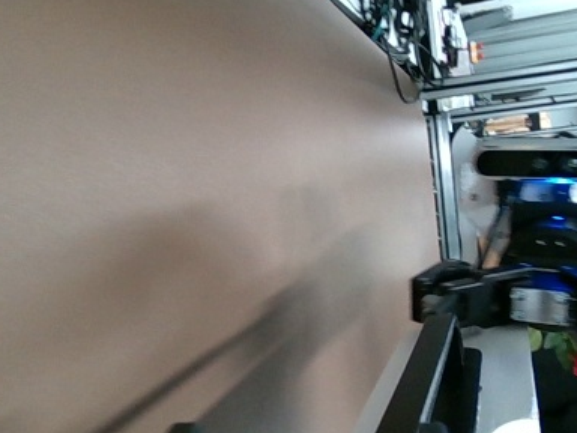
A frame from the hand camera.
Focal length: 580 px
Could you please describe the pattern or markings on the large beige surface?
Plain, with soft dark shadows
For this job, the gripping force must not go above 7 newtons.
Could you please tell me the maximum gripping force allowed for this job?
The maximum gripping force allowed is 7 newtons.
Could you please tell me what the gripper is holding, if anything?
The gripper does not appear to be holding anything.
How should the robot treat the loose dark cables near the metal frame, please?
Keep clear to avoid snagging them
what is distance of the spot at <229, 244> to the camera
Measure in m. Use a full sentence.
Looking through the camera, the spot at <229, 244> is about 0.394 m away.
